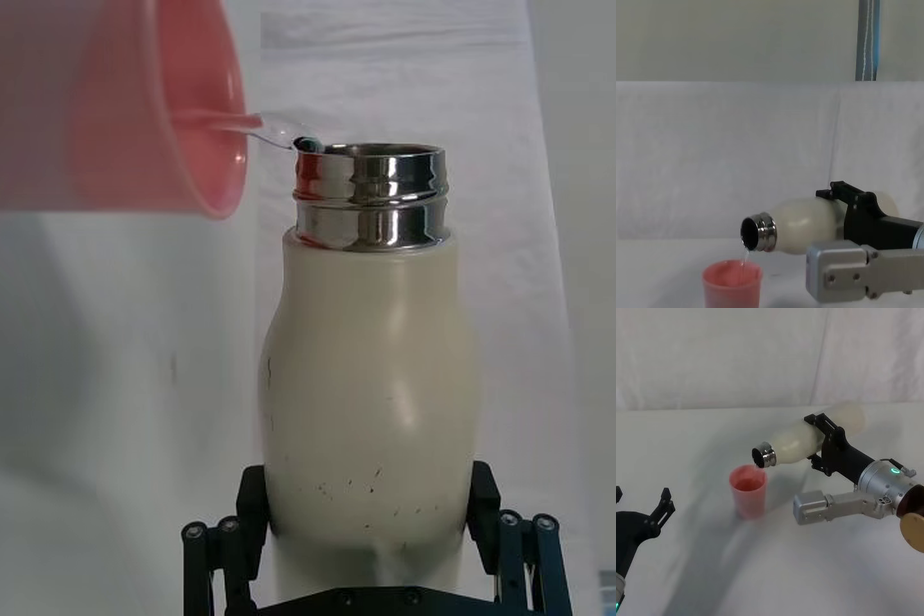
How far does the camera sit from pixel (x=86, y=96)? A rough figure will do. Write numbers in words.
One hundred fifteen millimetres.

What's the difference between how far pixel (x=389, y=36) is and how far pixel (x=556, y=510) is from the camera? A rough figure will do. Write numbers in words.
One hundred sixty-four millimetres.

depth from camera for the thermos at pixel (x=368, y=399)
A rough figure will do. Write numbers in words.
One hundred twenty-two millimetres.

